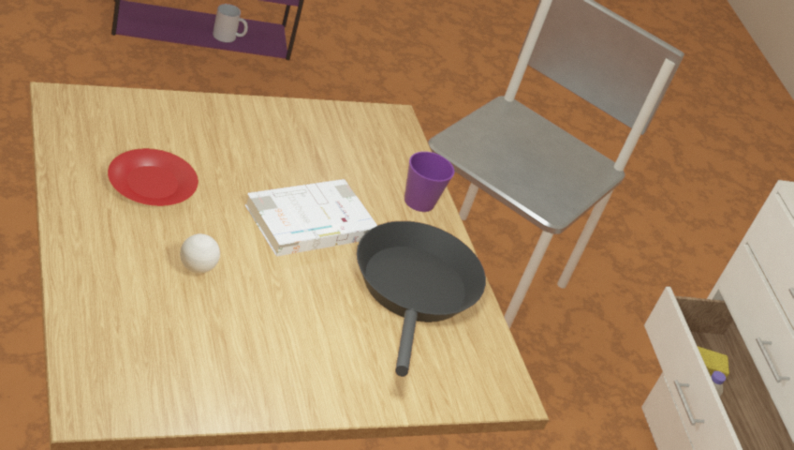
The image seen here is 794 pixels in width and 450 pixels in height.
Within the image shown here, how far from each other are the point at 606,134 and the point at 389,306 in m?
2.41

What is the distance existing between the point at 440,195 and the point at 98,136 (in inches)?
25.81

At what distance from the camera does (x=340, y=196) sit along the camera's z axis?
217.6 cm

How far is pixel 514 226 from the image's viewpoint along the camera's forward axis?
3.67 meters

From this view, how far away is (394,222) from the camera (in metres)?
2.13

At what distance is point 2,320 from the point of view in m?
2.85

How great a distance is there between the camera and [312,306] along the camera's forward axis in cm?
197.8

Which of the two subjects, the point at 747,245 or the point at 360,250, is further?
the point at 747,245

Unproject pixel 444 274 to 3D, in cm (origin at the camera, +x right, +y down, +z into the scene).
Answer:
(8.7, 9.0, 212.4)

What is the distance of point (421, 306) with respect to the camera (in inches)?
80.45

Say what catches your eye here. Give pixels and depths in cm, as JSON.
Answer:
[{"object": "ball", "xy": [199, 253], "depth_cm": 192.0}, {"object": "book", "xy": [309, 217], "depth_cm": 210.7}]

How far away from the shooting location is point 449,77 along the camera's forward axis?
424.7 cm

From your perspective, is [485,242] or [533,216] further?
[485,242]

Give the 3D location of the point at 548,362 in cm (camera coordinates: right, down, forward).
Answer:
(42.3, 38.4, 324.0)

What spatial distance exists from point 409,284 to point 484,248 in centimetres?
148.9

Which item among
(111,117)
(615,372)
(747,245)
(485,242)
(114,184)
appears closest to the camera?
(114,184)

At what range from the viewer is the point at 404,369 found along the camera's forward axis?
5.987 ft

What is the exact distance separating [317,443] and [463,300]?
34.88 inches
